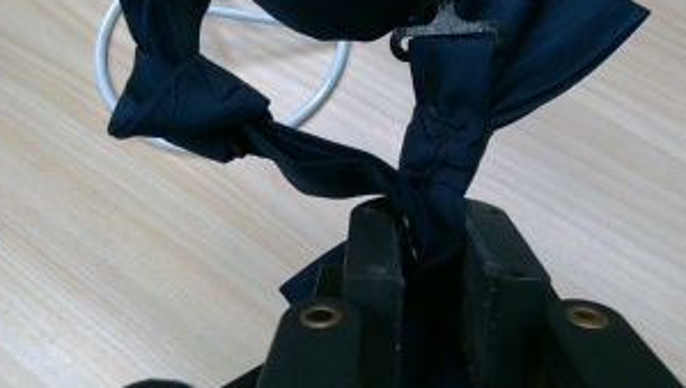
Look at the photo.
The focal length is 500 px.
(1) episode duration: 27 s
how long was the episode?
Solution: The episode lasted 27 s.
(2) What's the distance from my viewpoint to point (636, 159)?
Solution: Roughly 23.4 cm
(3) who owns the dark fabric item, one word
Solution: Unknown
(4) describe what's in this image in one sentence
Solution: A black two-jaw gripper is holding a knotted strip of dark navy fabric with a hook-like clasp, above a light wood-grain surface with a pale cable loop on it.
